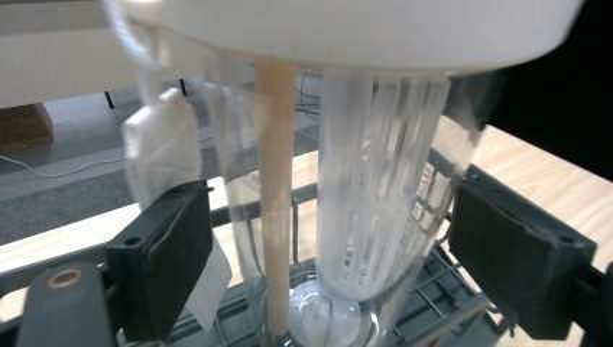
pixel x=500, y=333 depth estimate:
19.2 centimetres.
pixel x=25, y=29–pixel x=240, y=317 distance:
138.8 centimetres.
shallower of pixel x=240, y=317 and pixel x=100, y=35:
Pixel x=240, y=317.
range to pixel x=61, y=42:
112.6 centimetres.
